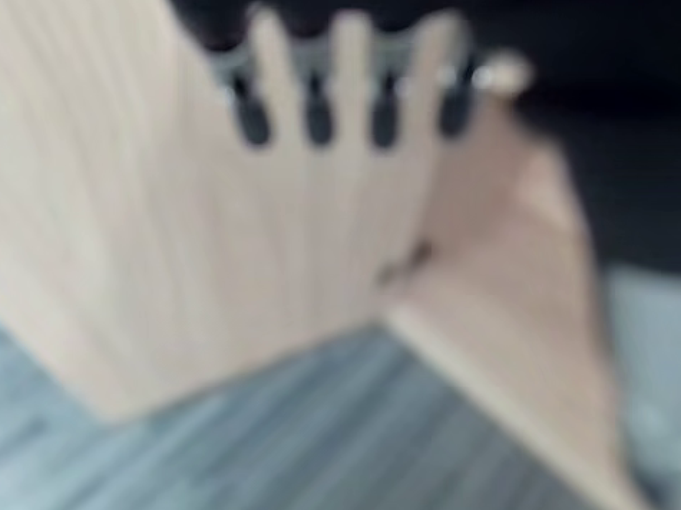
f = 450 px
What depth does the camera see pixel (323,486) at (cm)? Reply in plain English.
Pixel (323,486) sits 45.7 cm from the camera.
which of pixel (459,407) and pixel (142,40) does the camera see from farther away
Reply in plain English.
Of the two, pixel (459,407) and pixel (142,40), the farther is pixel (459,407).
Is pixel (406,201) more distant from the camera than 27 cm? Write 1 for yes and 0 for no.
1
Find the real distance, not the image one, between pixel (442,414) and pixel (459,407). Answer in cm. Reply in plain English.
Taking depth into account, pixel (442,414) and pixel (459,407) are 2.5 cm apart.
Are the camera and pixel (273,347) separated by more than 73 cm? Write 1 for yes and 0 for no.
0
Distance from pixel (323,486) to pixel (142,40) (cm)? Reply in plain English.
The Euclidean distance from pixel (142,40) to pixel (323,486) measures 42.3 cm.
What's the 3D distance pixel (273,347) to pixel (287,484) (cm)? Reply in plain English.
Straight-line distance, pixel (273,347) to pixel (287,484): 15.1 cm.
